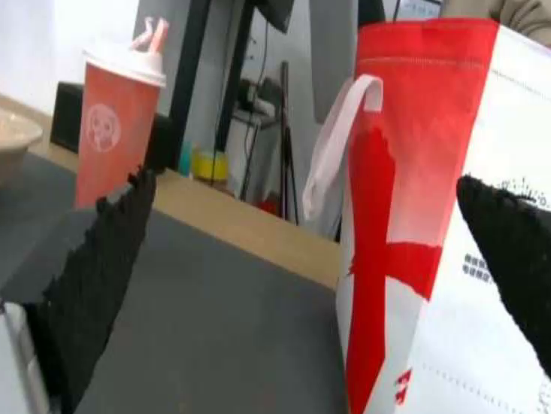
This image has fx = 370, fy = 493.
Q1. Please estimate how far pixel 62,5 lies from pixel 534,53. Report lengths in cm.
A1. Close to 92.9 cm.

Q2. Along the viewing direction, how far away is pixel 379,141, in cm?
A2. Roughly 28.9 cm from the viewpoint.

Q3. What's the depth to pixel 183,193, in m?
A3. Roughly 0.697 m from the viewpoint.

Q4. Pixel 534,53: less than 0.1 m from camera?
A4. No.

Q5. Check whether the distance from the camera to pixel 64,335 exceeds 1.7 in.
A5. Yes.

